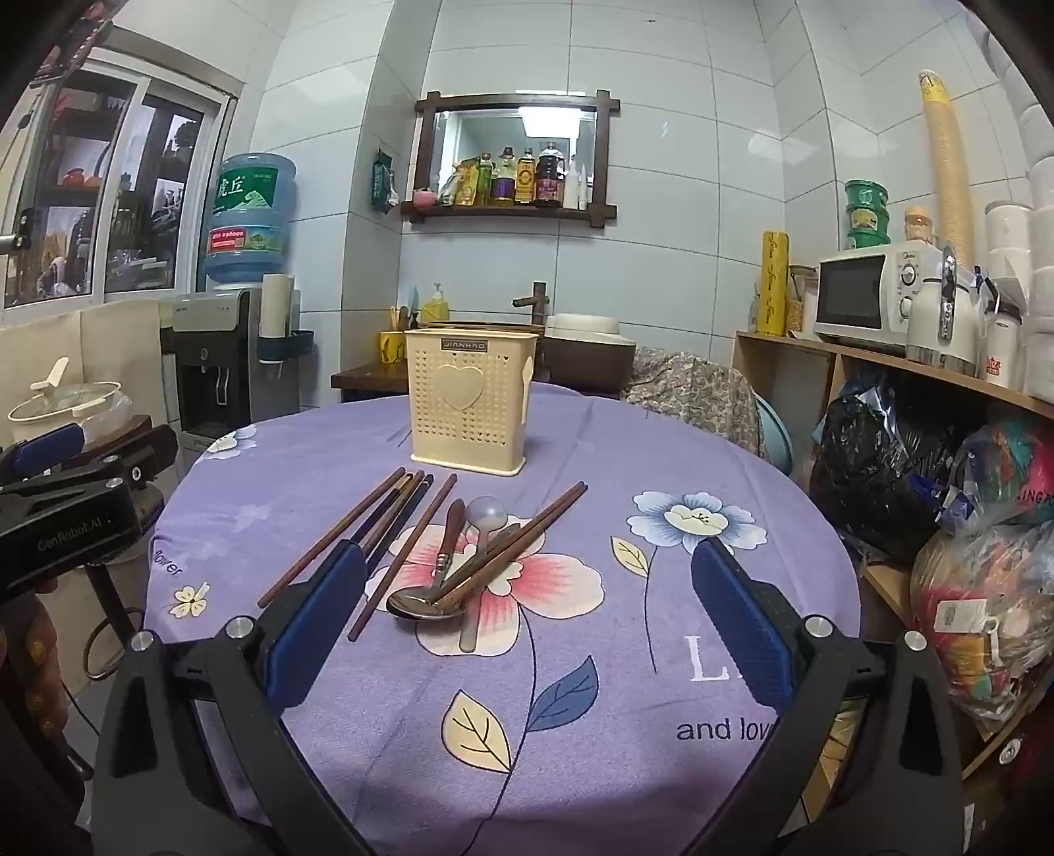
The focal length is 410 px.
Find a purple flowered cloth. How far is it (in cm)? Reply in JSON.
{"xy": [593, 692], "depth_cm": 17.6}
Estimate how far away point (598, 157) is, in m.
1.196
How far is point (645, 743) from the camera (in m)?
0.141
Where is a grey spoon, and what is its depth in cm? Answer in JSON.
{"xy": [485, 521], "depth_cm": 32.7}
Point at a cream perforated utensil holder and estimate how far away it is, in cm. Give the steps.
Position in the image: (468, 405)
Endpoints: (409, 393), (526, 405)
Size in pixels = √((526 − 409)² + (405 − 393)²) = 118 px
True size ≈ 13.4 cm
Depth = focal length × true size / size in pixels = 410 × 13.4 / 118 = 46.6 cm
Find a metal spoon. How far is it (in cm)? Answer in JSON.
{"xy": [408, 600], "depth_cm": 22.3}
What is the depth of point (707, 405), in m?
0.957
